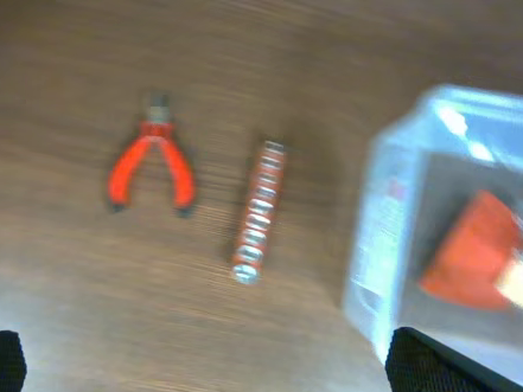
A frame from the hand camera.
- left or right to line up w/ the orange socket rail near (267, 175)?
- right
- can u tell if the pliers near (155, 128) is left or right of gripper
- left
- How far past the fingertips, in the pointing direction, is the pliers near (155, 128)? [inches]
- 10.2 inches
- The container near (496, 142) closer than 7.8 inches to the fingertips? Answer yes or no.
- no
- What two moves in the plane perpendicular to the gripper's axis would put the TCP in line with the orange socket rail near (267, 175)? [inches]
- right: 1.9 inches; down: 1.7 inches
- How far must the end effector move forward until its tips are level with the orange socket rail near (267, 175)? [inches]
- 9.4 inches
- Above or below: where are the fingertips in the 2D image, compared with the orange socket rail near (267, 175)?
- below
